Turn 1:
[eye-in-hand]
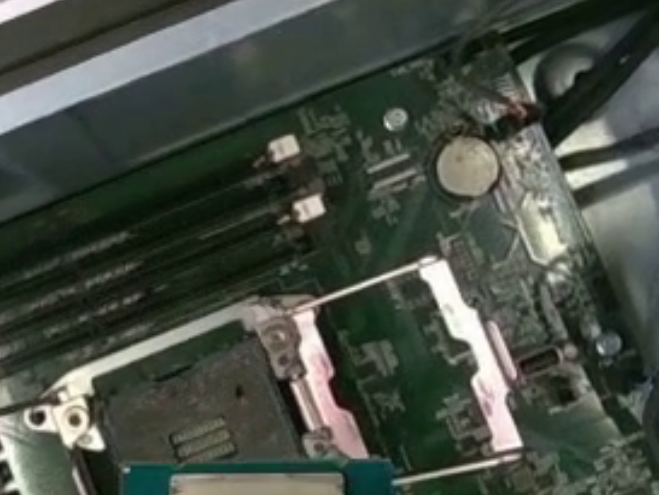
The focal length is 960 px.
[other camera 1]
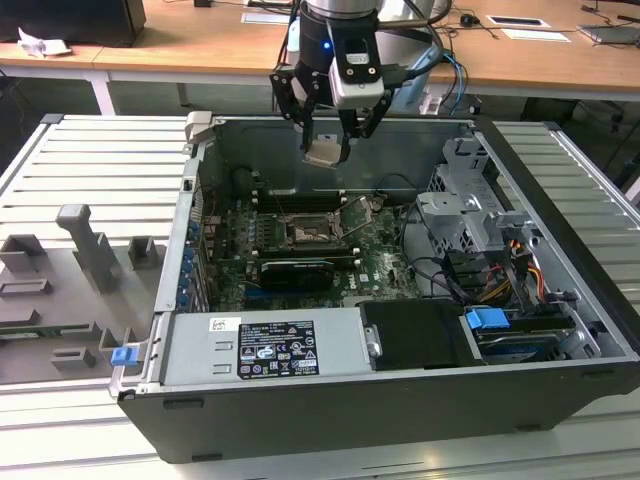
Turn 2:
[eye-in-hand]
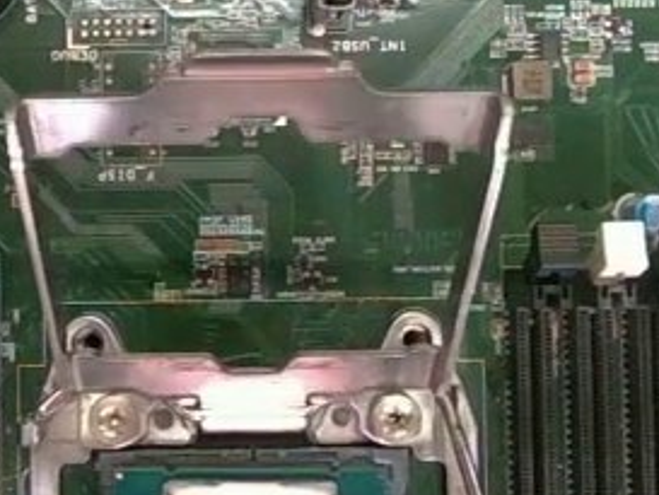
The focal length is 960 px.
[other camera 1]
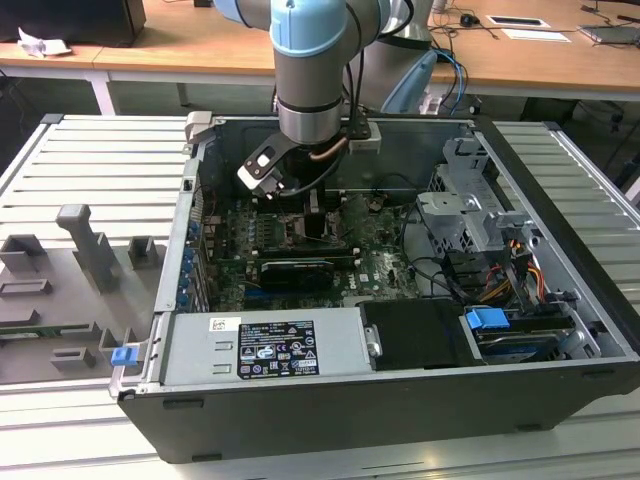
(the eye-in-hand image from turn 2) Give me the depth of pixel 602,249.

about 0.153 m

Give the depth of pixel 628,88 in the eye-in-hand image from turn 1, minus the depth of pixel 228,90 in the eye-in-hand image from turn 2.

0.191 m

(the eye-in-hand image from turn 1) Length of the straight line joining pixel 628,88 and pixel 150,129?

about 0.178 m

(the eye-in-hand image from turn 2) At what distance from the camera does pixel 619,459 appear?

about 0.169 m

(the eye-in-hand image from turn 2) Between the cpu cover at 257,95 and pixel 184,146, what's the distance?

about 0.015 m

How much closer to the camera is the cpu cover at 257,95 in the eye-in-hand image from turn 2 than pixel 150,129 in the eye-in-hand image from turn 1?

0.102 m

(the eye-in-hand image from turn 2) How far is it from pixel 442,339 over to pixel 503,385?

about 0.013 m

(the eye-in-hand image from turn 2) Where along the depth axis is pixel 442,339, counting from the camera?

about 0.168 m

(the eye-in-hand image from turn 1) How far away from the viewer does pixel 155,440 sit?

about 0.305 m

